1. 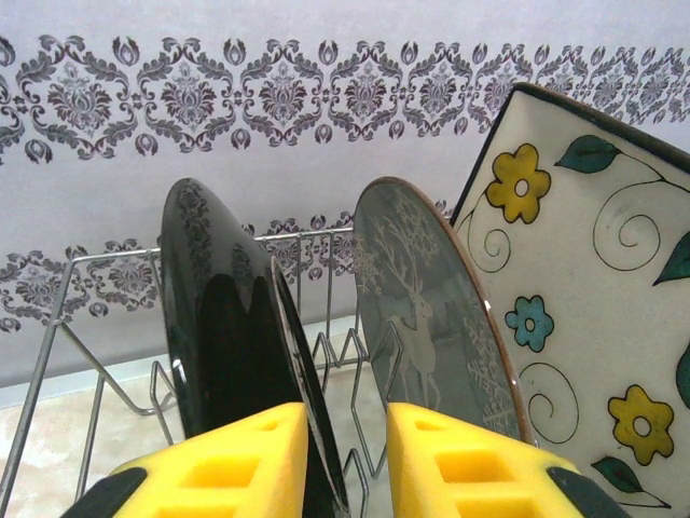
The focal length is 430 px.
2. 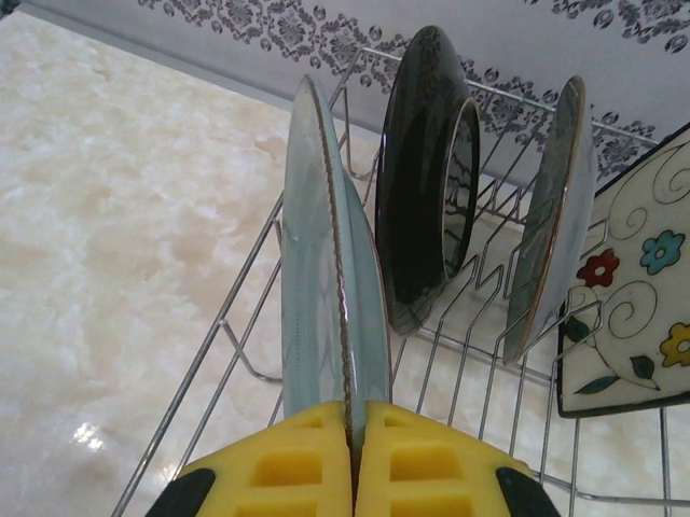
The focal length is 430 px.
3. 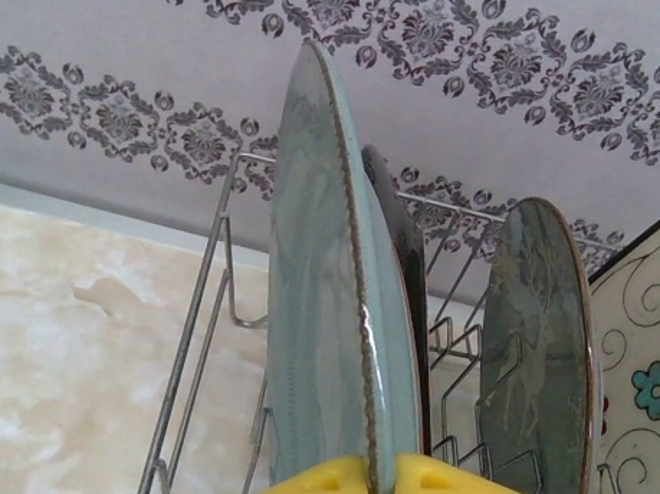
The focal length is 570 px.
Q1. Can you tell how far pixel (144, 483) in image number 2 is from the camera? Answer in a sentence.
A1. That's 30.2 centimetres.

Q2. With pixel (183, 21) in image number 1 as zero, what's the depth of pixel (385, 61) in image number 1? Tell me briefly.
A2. Looks like 5.5 centimetres.

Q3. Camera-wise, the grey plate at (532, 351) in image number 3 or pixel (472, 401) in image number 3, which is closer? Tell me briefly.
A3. Should be the grey plate at (532, 351) in image number 3.

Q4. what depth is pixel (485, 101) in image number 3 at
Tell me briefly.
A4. 37.0 centimetres from the camera.

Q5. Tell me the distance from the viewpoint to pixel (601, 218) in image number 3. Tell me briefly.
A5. Approximately 43.0 centimetres.

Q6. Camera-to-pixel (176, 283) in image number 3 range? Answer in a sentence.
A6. Its depth is about 42.2 centimetres.

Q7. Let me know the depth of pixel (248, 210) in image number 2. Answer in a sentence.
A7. It's about 41.8 centimetres away.

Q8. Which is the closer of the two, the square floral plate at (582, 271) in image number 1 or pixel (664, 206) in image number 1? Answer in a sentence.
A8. Pretty sure it's pixel (664, 206) in image number 1.

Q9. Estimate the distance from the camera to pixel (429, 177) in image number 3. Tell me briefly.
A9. Maybe 42.0 centimetres.

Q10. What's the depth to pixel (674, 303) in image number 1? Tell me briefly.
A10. Roughly 18.6 centimetres from the viewpoint.

